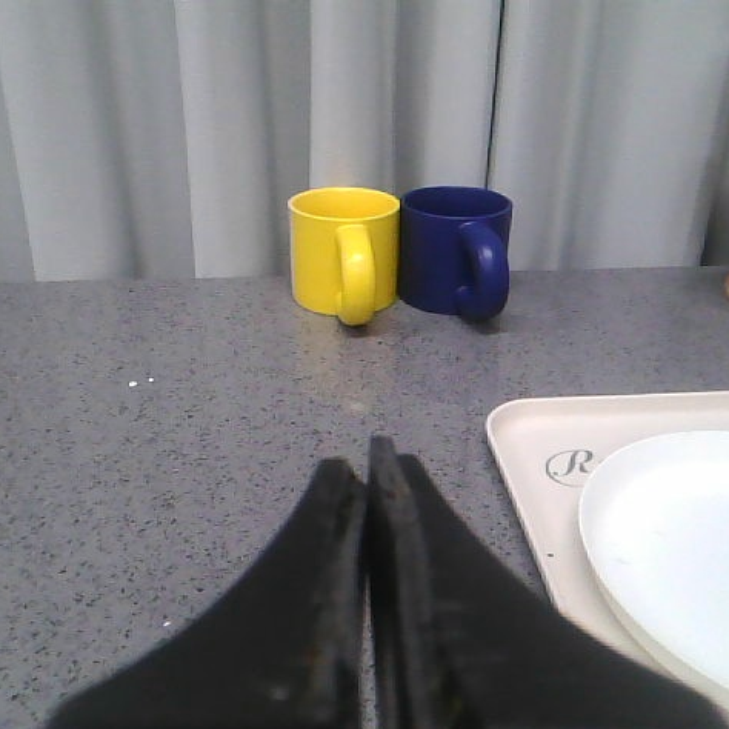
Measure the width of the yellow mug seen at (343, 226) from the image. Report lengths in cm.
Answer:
roughly 8.5 cm
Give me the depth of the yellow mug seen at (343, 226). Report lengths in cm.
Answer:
Its depth is about 56.4 cm.
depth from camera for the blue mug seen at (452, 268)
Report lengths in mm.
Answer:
About 583 mm.
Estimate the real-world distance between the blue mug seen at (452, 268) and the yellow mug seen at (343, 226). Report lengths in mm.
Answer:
Somewhere around 91 mm.
